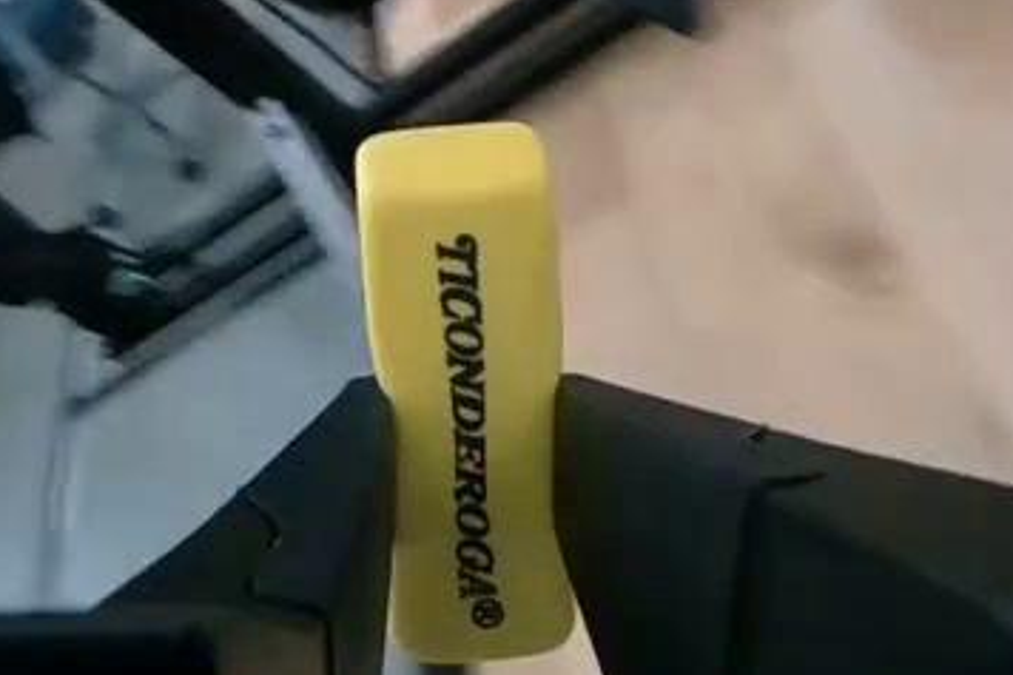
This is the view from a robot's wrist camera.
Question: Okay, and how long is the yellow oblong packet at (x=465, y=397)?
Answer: 0.059 m

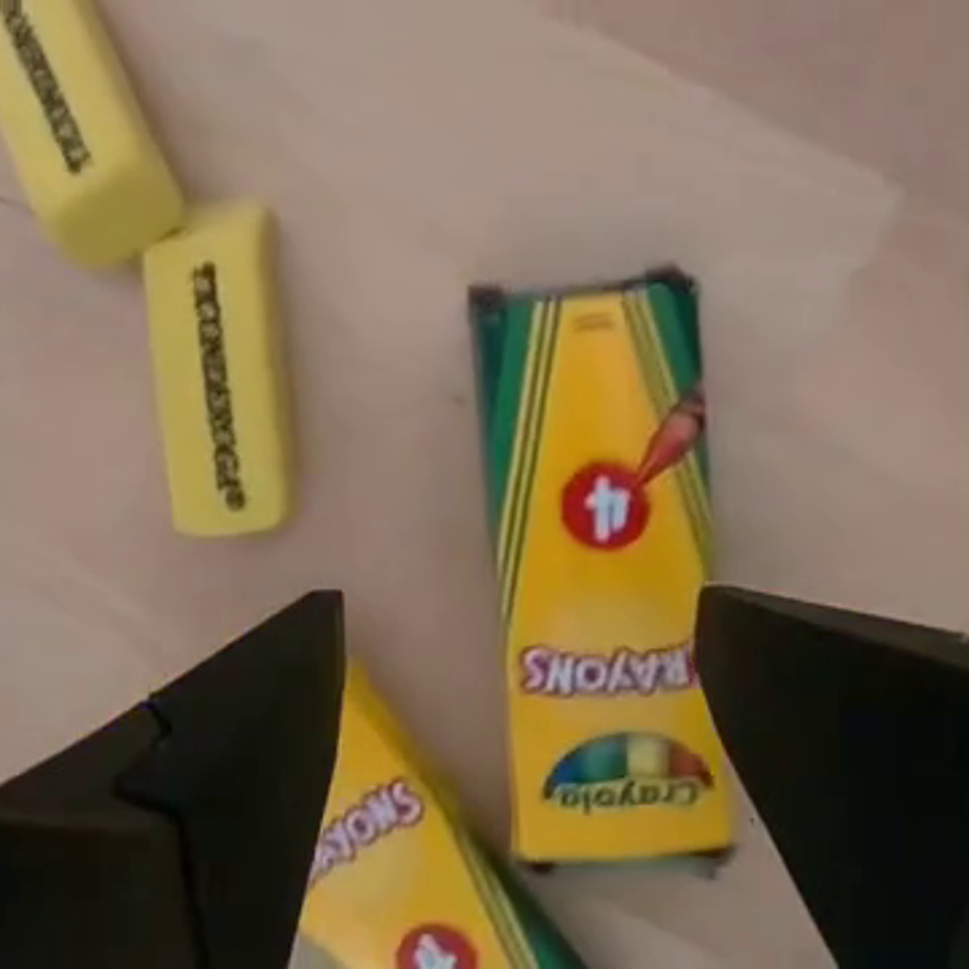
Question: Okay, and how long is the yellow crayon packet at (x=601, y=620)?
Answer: 0.098 m

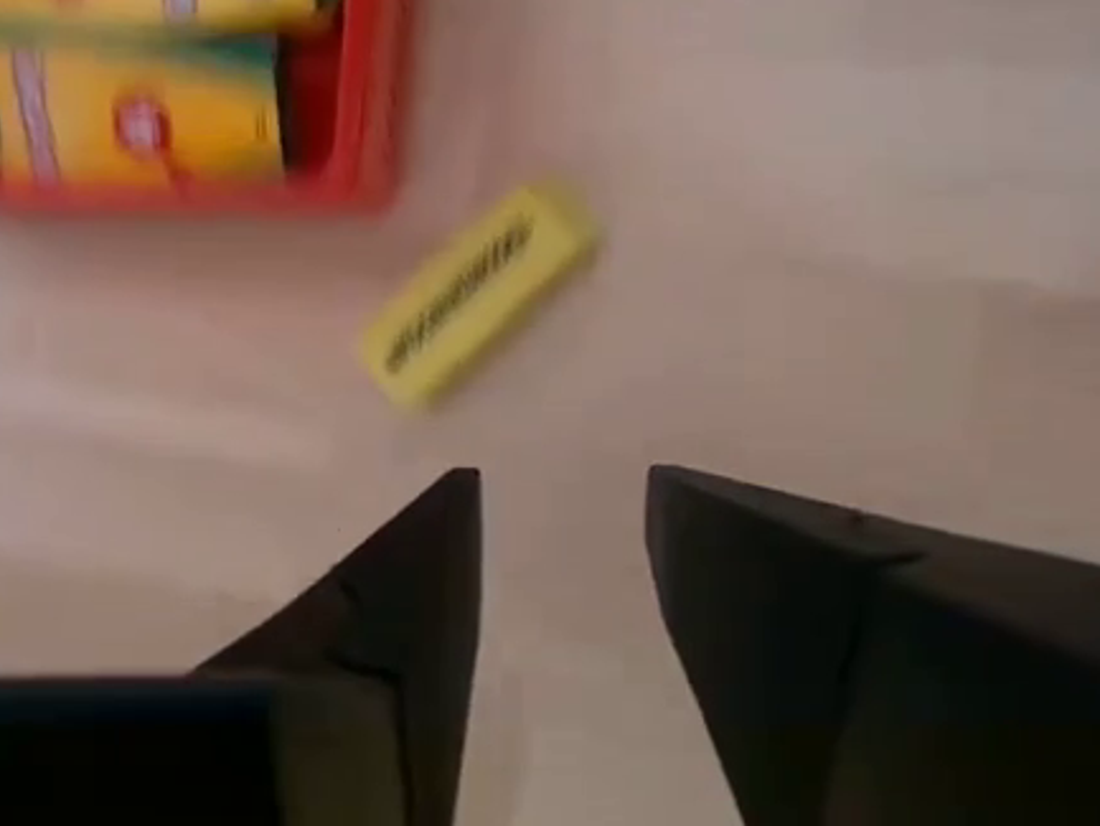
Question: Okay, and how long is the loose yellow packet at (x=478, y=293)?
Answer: 0.061 m

